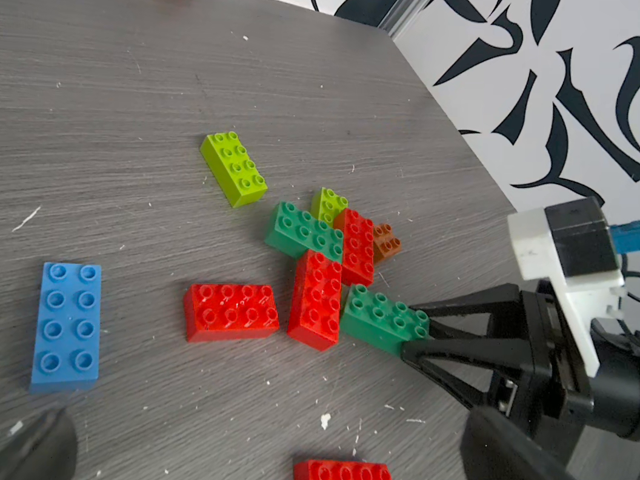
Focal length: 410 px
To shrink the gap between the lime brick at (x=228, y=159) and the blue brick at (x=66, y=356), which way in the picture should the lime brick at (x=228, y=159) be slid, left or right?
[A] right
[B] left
B
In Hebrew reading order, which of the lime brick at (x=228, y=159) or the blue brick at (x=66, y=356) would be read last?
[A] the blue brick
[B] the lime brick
A
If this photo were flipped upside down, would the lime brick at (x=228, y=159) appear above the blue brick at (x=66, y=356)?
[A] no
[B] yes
A
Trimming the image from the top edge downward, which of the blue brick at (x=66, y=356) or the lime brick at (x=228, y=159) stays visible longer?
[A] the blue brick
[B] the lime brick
A
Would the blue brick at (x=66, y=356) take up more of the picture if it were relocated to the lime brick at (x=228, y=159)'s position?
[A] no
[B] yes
A
